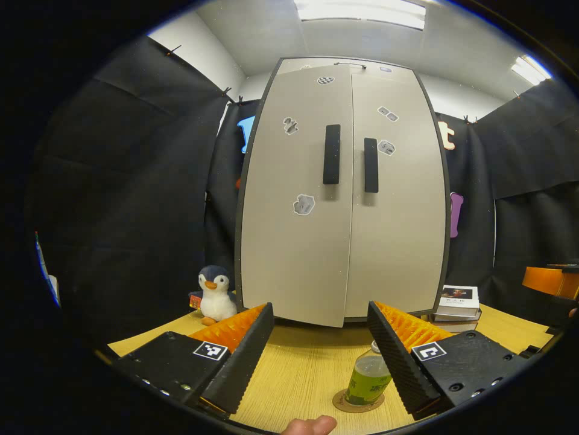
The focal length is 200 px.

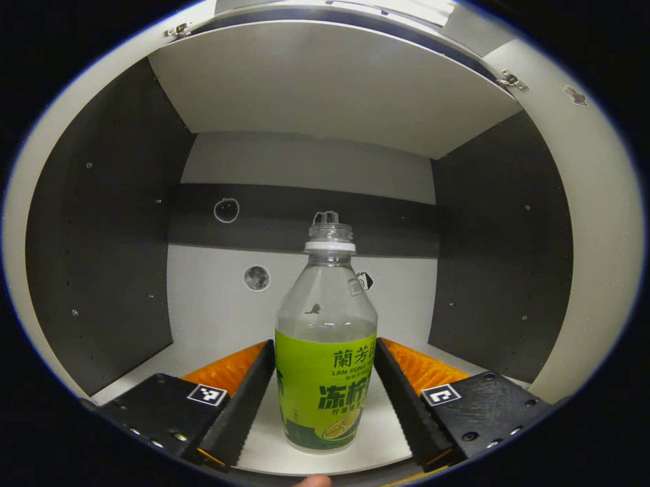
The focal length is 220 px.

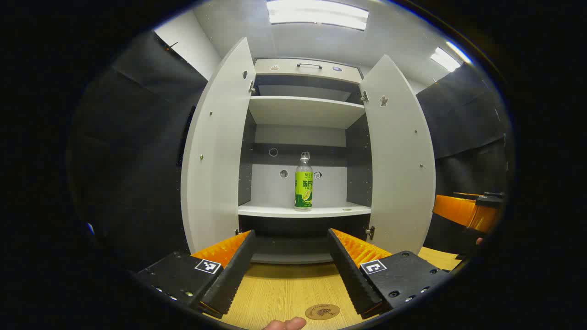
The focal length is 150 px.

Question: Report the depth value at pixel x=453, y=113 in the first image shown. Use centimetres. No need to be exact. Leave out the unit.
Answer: 89

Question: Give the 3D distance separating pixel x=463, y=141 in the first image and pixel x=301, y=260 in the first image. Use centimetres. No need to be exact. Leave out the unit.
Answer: 139

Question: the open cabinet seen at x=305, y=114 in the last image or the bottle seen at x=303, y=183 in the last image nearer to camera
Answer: bottle

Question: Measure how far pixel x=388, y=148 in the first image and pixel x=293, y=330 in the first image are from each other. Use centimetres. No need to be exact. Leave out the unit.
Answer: 66

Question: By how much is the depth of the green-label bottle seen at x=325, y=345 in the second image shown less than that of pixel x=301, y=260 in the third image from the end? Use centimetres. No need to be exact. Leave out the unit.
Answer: 28

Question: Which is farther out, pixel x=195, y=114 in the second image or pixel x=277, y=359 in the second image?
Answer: pixel x=195, y=114 in the second image

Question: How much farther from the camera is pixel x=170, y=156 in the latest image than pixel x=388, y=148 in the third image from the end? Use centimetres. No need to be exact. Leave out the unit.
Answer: 31

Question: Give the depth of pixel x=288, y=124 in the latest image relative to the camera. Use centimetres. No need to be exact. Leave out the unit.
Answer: 72

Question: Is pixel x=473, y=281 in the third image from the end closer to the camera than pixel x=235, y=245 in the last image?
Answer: No

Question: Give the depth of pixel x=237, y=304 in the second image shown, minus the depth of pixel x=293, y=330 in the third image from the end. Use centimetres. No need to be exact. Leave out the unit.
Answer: -23

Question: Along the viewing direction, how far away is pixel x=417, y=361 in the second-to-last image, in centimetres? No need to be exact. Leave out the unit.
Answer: 10

